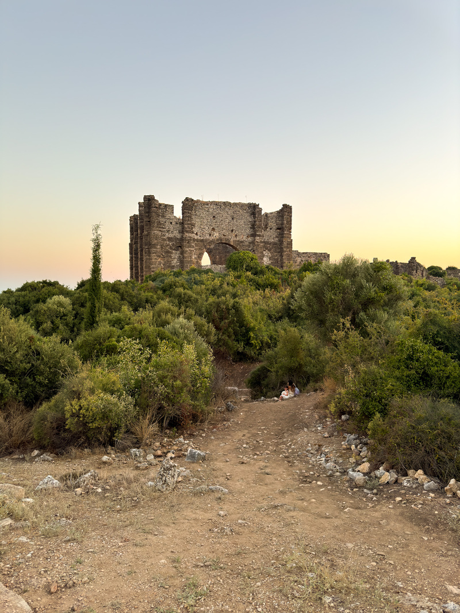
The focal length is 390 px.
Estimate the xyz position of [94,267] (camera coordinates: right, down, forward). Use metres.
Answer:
(-4.80, -1.38, 13.89)

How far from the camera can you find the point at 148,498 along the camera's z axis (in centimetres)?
492

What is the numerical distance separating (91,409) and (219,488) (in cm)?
266

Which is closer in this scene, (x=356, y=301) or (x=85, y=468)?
(x=85, y=468)

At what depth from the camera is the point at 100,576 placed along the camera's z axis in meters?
3.29

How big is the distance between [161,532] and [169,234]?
2566cm

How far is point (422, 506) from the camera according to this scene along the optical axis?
4.39 m

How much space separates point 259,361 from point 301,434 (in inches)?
324

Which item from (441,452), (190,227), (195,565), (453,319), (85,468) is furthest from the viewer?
(190,227)

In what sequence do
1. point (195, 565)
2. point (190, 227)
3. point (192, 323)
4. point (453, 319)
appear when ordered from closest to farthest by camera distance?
point (195, 565), point (453, 319), point (192, 323), point (190, 227)

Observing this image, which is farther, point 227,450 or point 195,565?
point 227,450

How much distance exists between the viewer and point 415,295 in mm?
19609

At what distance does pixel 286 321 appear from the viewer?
56.3 feet

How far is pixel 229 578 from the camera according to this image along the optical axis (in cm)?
330

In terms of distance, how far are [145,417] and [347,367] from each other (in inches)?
164

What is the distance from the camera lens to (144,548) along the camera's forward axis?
3.74m

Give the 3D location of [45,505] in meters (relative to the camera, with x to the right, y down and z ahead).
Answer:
(-2.15, 2.31, 4.57)

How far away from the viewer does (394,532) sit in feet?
13.0

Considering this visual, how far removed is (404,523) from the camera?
412 centimetres

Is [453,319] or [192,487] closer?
[192,487]

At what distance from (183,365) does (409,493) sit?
15.8 feet

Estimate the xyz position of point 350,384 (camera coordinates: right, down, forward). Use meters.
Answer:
(2.19, 1.41, 7.14)

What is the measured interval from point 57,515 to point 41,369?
460 cm
